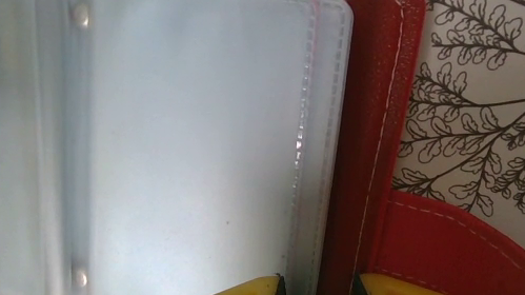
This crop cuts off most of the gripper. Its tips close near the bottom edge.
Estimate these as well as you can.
Up-down offset from the TCP line to the red cover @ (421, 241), per the wrist camera in centimeters? Return JSON. Use signs: + is down.
Answer:
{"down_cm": -1.5}
What lateral offset separates the red cover from the gripper's fingertips in centimeters? Return JSON. Positive means right.
Answer:
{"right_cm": 2.1}
